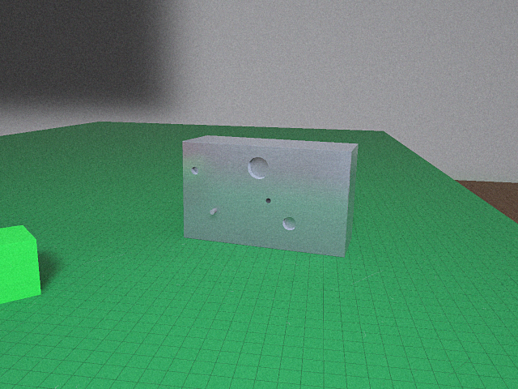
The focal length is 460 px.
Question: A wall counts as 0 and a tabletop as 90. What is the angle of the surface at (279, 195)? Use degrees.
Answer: 0

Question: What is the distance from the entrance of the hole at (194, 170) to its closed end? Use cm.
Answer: 0.6

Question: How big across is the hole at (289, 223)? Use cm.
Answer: 1.2

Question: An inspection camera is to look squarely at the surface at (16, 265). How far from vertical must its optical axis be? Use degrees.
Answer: 90

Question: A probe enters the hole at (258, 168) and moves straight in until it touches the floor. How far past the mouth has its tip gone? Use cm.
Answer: 0.7

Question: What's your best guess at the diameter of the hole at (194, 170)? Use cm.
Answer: 0.7

